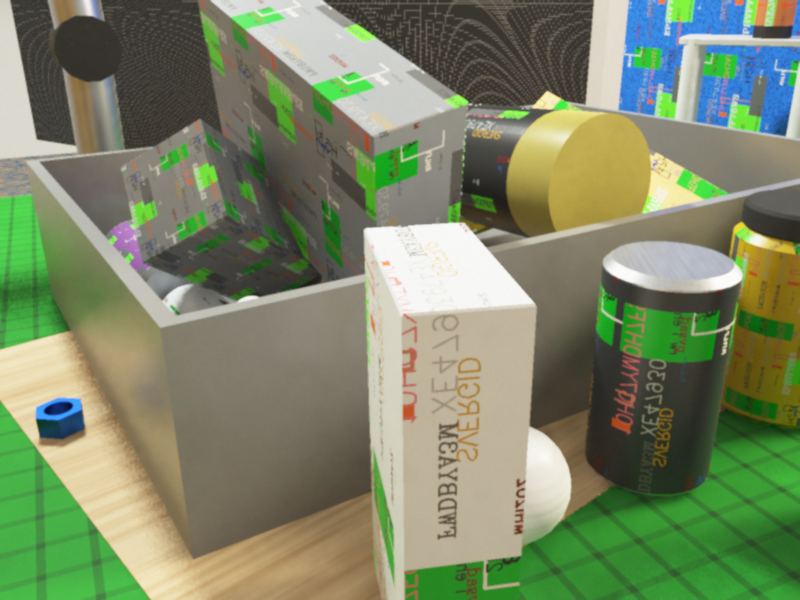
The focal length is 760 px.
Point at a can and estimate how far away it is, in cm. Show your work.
Location: (660, 365)
Endpoints: (649, 496), (675, 242)
Size in the image = √((675 − 649)² + (496 − 242)²) = 255 px
Real size ≈ 13.3 cm
Distance = focal length × real size ÷ size in the image = 760 × 13.3 ÷ 255 = 39.6 cm
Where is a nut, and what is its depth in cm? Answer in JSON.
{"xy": [60, 418], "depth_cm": 45.2}
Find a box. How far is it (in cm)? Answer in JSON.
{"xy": [446, 414], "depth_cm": 23.0}
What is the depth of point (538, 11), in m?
2.85
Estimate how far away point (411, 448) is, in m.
0.23
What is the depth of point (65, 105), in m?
4.66
